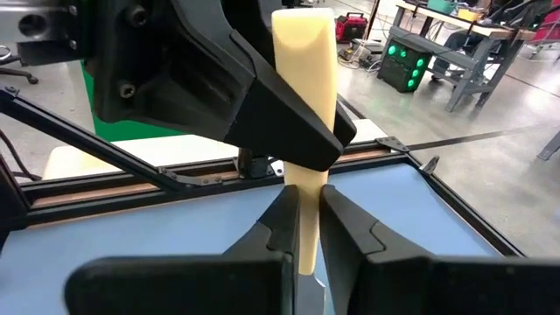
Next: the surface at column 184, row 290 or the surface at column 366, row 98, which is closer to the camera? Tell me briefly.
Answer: Going with the surface at column 184, row 290.
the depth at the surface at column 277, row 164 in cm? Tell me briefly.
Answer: 55 centimeters.
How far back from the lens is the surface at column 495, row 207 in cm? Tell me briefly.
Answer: About 193 centimeters.
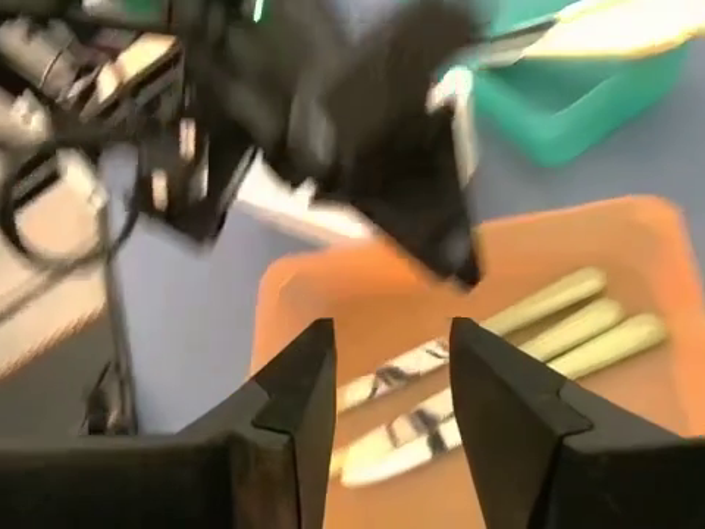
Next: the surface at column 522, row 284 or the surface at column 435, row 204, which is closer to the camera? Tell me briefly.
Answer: Going with the surface at column 435, row 204.
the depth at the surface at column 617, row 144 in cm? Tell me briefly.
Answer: 34 centimeters.
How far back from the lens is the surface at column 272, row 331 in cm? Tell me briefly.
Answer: About 33 centimeters.
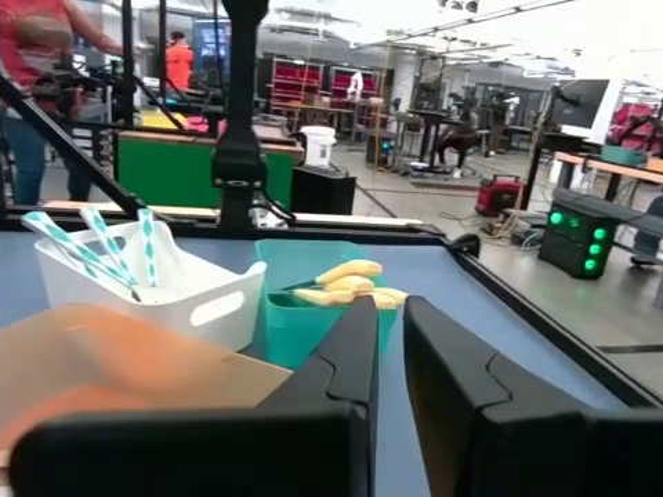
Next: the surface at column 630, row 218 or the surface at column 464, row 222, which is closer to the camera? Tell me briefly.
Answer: Going with the surface at column 630, row 218.
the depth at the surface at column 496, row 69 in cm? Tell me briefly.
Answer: 473 centimeters.
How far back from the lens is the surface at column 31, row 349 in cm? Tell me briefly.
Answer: About 33 centimeters.
